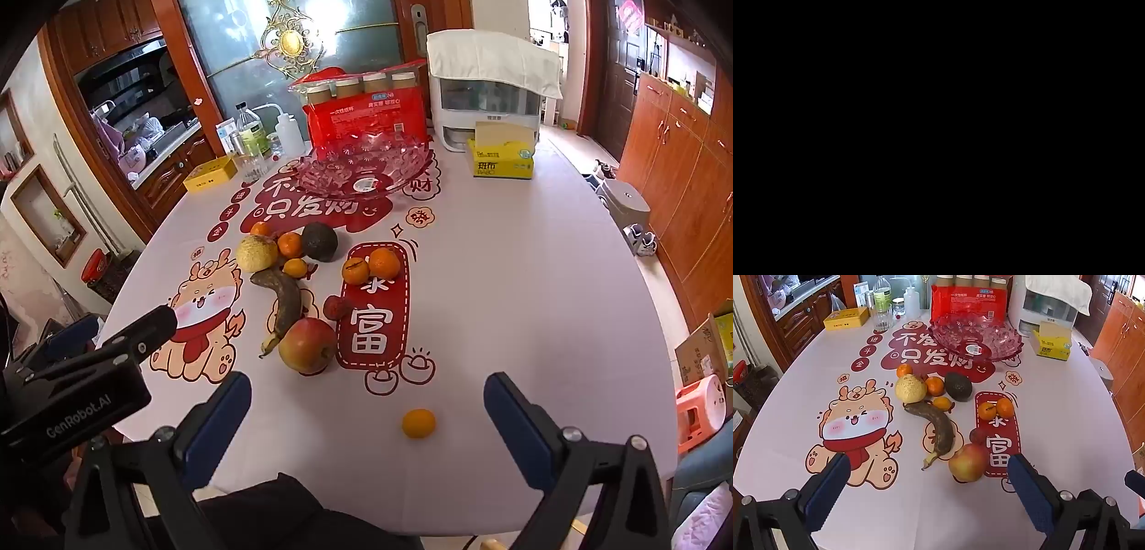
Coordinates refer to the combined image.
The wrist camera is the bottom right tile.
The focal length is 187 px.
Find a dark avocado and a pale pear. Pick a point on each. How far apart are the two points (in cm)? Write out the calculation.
Dark avocado: pixel (957, 386), depth ~ 38.8 cm
Pale pear: pixel (911, 386), depth ~ 36.8 cm
Difference across the image ~ 9.5 cm
Depth difference = 38.8 - 36.8 = 2.0 cm
Distance = sqrt(difference across the image**2 + depth difference**2) = sqrt(9.5**2 + 2.0**2) = 9.7 cm
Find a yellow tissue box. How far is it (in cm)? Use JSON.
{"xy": [1051, 343], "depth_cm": 49.7}
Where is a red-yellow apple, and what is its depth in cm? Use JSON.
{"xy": [969, 461], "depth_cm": 27.4}
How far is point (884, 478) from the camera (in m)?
0.313
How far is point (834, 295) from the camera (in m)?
1.642
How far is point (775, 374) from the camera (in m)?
1.174
